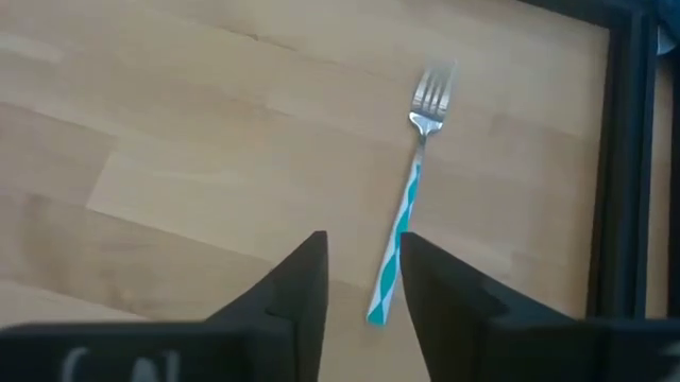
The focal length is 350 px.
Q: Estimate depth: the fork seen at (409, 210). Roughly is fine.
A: 23 cm
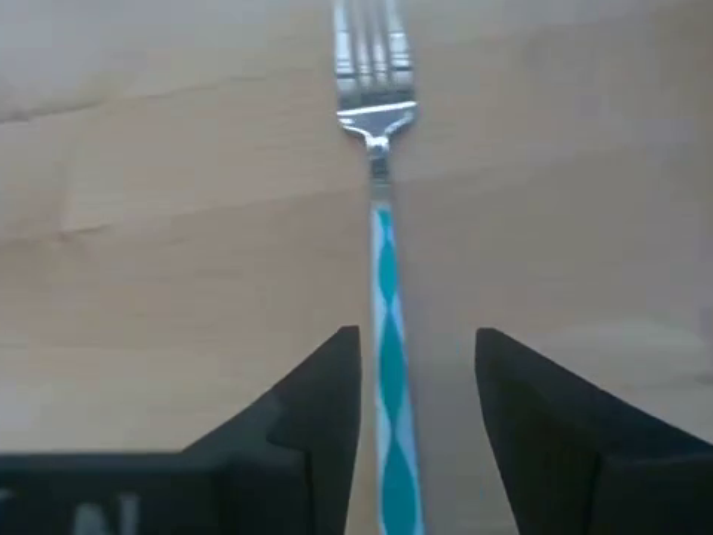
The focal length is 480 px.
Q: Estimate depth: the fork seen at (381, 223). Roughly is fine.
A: 15 cm
